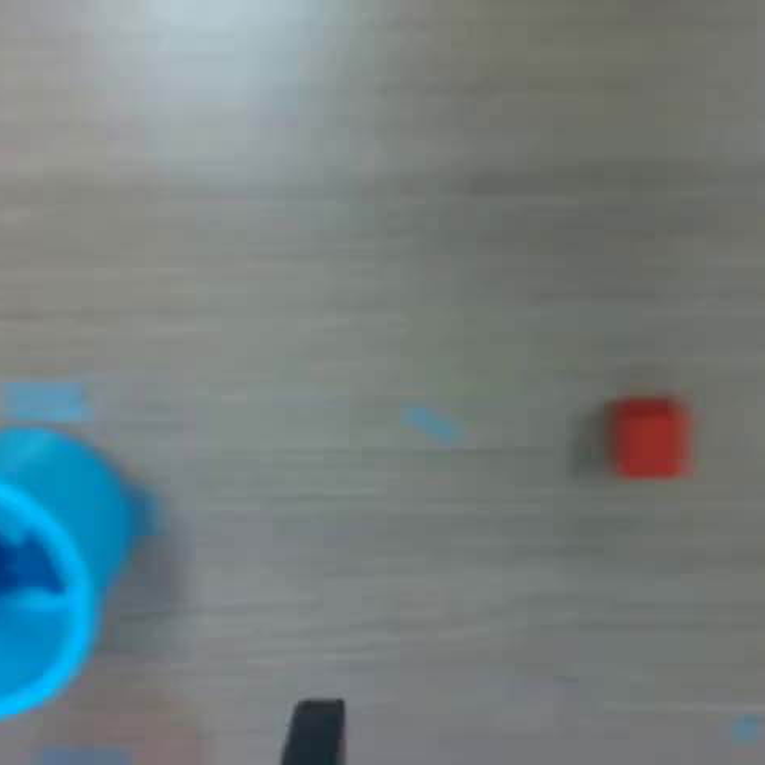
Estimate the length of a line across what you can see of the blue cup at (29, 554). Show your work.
Actual size: about 10.9 cm
Edges: (29, 429), (29, 708)
Apparent size = 708 - 429 = 279 px
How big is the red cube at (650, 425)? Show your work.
Actual size: about 3.4 cm
Edges: (650, 397), (650, 477)
Apparent size = 477 - 397 = 80 px
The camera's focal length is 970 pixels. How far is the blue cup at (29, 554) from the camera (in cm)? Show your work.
Depth = focal length * actual size / apparent size = 970 * 10.9 / 279 = 37.9 cm
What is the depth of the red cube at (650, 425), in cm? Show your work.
Depth = focal length * actual size / apparent size = 970 * 3.4 / 80 = 41.2 cm
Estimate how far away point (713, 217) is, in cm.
38.0
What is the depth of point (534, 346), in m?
0.40
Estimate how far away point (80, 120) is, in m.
0.37
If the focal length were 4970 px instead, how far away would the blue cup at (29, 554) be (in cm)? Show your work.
Depth = focal length * actual size / apparent size = 4970 * 10.9 / 279 = 194.2 cm
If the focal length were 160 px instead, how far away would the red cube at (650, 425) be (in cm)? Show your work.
Depth = focal length * actual size / apparent size = 160 * 3.4 / 80 = 6.8 cm
